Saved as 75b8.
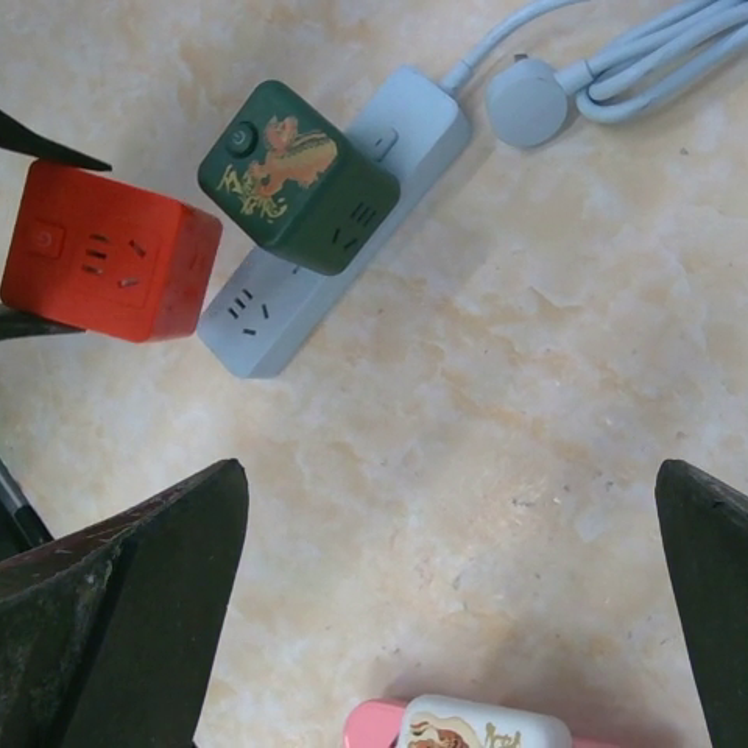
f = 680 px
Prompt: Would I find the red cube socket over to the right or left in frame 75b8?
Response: Left

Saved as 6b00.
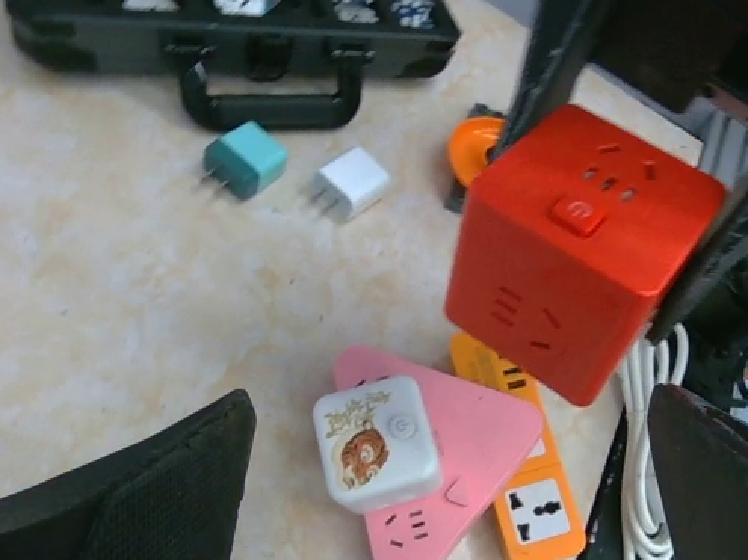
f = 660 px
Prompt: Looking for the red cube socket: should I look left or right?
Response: Right

